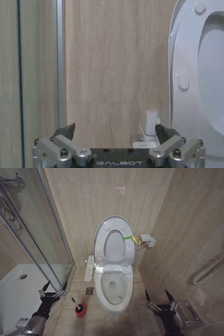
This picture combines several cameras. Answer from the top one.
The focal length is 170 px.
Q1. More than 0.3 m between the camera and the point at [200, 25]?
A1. yes

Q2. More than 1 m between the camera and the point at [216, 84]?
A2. no

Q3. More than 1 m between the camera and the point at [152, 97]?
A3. no

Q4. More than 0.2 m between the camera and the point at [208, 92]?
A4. yes

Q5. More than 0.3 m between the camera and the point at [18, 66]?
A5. yes

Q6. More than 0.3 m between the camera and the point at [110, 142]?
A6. yes

